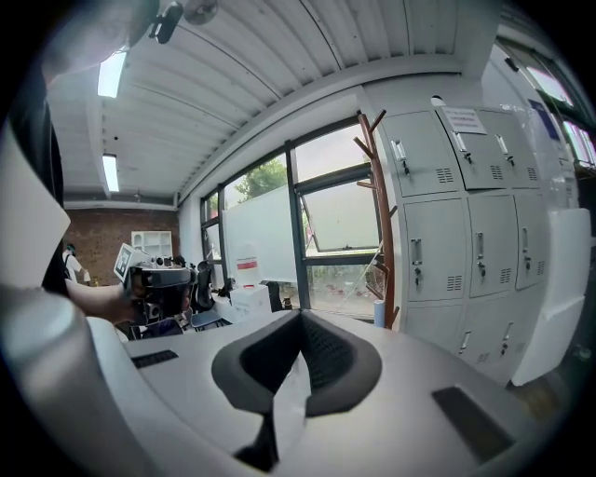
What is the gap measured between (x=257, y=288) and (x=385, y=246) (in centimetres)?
134.0

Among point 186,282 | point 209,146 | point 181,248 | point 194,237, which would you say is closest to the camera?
point 186,282

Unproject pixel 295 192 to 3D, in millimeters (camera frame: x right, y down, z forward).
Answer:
(-58, -580, 1663)

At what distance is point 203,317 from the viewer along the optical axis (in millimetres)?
1597

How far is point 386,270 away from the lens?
0.415 meters

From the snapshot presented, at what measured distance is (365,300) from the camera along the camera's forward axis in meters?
1.442

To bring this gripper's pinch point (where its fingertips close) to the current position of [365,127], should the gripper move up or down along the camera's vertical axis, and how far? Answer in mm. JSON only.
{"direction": "up", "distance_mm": 484}

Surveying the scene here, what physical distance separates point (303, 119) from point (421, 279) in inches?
73.14

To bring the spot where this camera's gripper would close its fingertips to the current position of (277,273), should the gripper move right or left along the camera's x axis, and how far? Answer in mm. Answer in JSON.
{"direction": "left", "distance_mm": 303}

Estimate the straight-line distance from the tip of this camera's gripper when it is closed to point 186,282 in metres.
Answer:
0.239

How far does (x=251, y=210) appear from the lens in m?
2.142

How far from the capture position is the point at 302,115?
129.1 centimetres

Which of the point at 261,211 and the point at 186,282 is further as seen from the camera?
the point at 261,211

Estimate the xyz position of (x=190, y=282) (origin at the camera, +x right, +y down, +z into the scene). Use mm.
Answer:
(-214, 83, 228)

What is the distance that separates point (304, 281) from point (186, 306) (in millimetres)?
1529

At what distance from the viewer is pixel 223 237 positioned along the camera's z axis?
2.568 m

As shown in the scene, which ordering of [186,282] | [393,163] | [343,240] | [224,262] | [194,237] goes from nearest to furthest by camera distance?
1. [186,282]
2. [393,163]
3. [343,240]
4. [224,262]
5. [194,237]

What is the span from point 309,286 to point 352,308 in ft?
1.955

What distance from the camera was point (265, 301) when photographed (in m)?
1.464

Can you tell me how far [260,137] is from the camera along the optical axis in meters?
1.596

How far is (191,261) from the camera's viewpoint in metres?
2.929

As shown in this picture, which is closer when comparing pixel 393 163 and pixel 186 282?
pixel 186 282

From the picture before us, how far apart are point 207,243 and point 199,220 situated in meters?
0.627

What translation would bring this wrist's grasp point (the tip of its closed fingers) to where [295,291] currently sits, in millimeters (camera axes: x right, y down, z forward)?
(-58, 641, 1740)

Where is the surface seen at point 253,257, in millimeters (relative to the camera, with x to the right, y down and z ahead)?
(-491, 185, 1436)

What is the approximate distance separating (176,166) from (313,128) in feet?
8.872

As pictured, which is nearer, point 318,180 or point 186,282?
point 186,282
